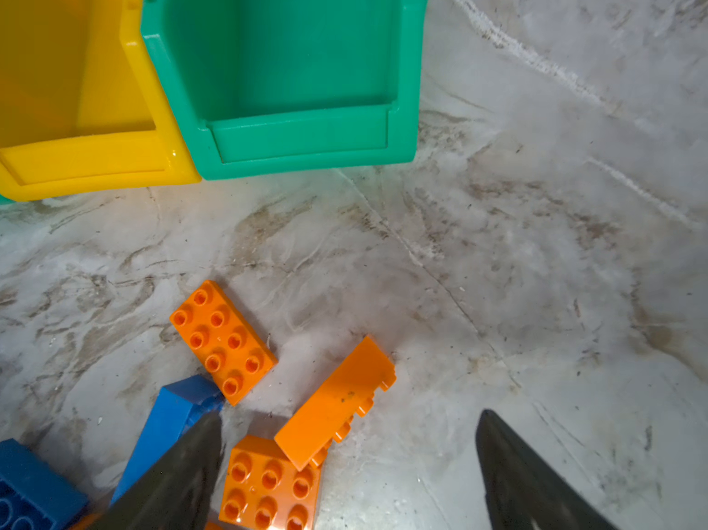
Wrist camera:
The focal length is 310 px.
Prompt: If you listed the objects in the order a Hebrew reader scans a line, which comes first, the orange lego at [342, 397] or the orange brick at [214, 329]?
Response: The orange lego

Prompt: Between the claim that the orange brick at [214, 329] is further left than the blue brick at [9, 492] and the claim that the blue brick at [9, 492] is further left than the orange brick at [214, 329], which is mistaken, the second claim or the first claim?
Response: The first claim

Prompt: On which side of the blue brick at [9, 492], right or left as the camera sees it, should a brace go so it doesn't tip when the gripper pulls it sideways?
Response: Right

